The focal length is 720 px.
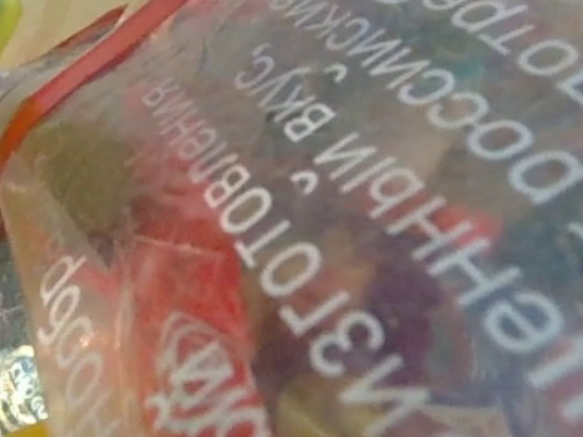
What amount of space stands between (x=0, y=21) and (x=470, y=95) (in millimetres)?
43

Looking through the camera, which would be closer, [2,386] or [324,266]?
[324,266]

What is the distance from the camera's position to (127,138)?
7.7 cm

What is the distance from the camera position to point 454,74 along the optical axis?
6.5 cm

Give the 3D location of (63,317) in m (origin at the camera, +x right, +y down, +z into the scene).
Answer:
(-0.022, 0.010, 0.069)

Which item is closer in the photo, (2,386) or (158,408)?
(158,408)

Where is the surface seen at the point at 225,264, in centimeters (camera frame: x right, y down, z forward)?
(-0.6, 0.4, 6.2)

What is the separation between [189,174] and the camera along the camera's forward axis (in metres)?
0.070

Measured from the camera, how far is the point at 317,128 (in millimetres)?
66

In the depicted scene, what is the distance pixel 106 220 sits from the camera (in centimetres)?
7.2

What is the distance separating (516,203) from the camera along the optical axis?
2.21 inches

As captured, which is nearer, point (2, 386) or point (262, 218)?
point (262, 218)

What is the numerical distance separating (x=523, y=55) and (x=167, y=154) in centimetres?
3.5

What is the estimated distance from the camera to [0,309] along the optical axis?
0.115m

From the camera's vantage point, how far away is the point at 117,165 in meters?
0.075

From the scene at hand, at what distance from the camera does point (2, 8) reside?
6.3 centimetres

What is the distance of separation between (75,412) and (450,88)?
4.4 centimetres

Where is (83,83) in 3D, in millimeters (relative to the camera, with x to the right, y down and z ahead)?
(-26, -17, 87)

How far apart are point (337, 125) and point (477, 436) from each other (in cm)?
2.9
